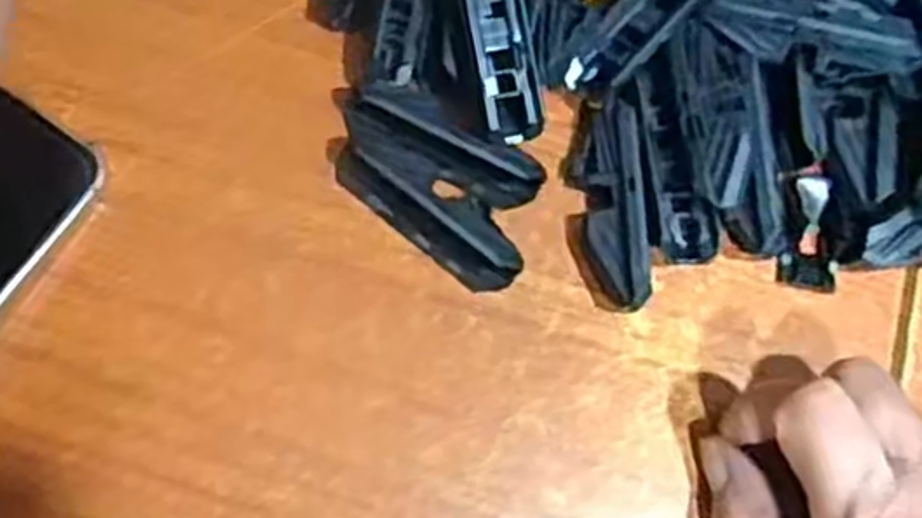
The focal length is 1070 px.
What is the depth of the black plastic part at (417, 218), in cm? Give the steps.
Endpoints: (345, 143), (514, 279)
Physical span ≈ 7.5 cm
Span in pixels = √((514 − 345)² + (279 − 143)²) = 217 px
Depth = focal length × physical span / span in pixels = 1070 × 7.5 / 217 = 37.0 cm
